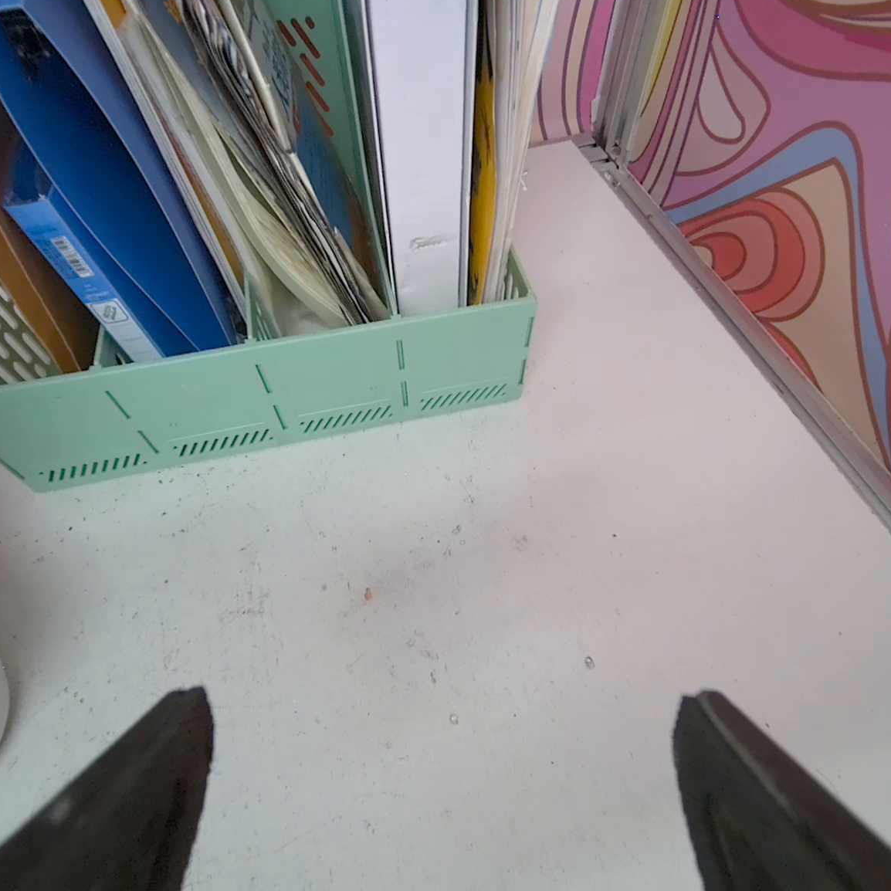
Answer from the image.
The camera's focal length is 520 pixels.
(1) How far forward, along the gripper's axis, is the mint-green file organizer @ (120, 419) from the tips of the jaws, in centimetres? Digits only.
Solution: 21
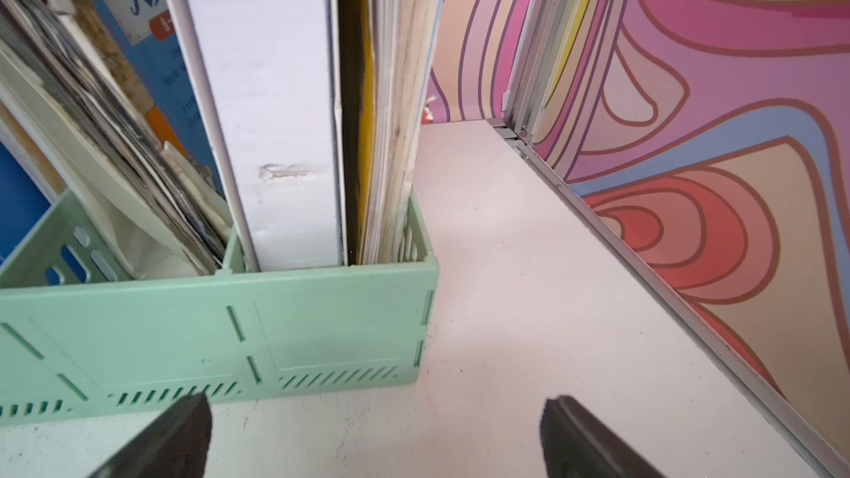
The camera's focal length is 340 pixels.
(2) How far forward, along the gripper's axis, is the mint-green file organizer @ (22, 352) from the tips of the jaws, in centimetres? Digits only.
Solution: 4
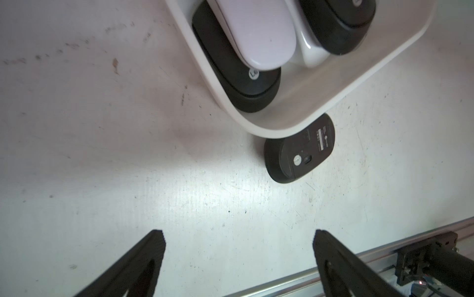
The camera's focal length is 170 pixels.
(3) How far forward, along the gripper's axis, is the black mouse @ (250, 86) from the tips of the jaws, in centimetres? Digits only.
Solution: 9
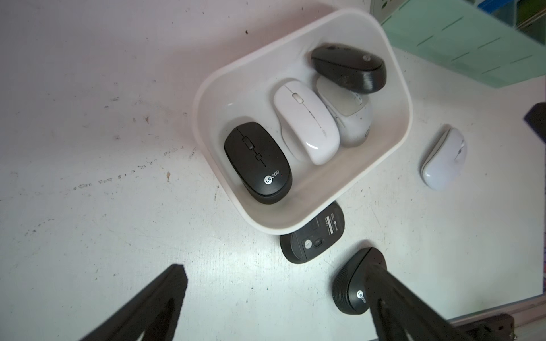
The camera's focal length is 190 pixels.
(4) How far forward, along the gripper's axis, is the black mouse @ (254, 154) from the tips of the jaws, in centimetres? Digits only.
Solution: 14
